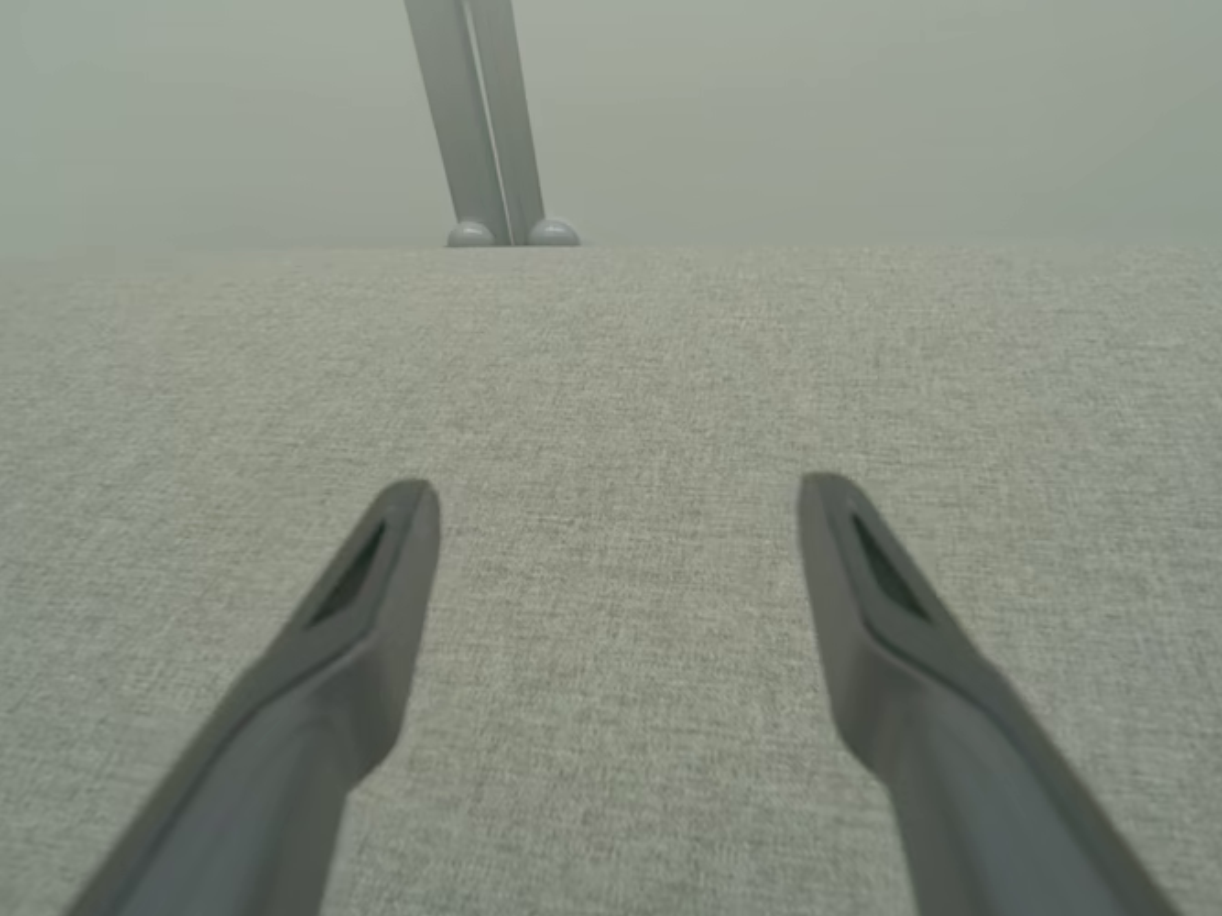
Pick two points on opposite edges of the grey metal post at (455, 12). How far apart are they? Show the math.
True span ≈ 7.5 cm
Opposite edges: (407, 22), (509, 1)
Span in pixels = √((509 − 407)² + (22 − 1)²) = 104 px
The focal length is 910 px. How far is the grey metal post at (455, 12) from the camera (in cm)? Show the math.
Distance from the camera = focal length × true span ÷ span in pixels = 910 × 7.5 ÷ 104 = 65.6 cm
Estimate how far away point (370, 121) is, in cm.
68.3
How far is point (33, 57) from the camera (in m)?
0.71
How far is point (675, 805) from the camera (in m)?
0.16
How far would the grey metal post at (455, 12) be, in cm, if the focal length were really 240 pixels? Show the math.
Distance from the camera = focal length × true span ÷ span in pixels = 240 × 7.5 ÷ 104 = 17.3 cm
